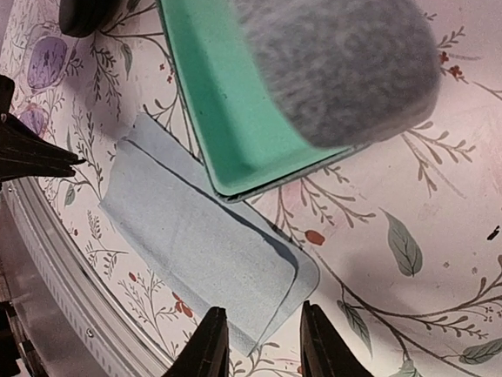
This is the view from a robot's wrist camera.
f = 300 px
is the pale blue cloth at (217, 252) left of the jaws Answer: yes
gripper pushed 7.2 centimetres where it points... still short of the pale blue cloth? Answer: no
